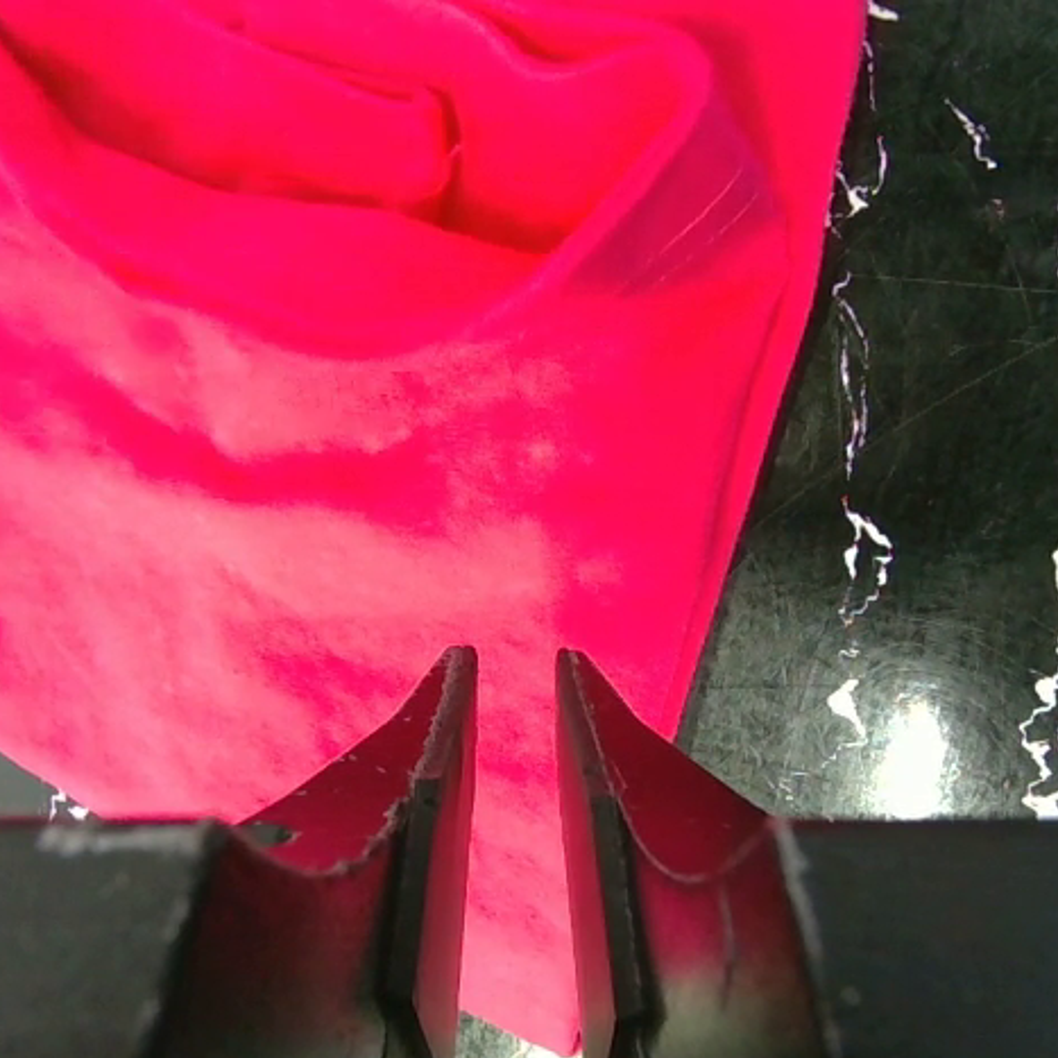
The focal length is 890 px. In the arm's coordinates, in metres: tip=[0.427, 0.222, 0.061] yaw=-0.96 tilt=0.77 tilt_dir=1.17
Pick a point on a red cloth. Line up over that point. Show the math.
Red cloth: at (361, 329)
Where the gripper would land: (591, 613)
Gap right in the picture ~ -0.044 m
Gap up in the picture ~ 0.055 m
Picture right, in the arm's axes = (cos(yaw), sin(yaw)) = (cos(-0.96), sin(-0.96)) = (0.574, -0.819)
Picture up, in the arm's axes = (-sin(yaw), cos(yaw)) = (0.819, 0.574)
Move = gap right * picture right + gap up * picture up = -0.044 * (0.574, -0.819) + 0.055 * (0.819, 0.574) = (0.020, 0.068) m
Goal = tip + move = (0.427, 0.222) + (0.020, 0.068) = (0.447, 0.290) m
Length of the move = sqrt(0.020**2 + 0.068**2) = 0.071 m
Lined up already (within 0.02 m)? 0.071 >= 0.02, so no
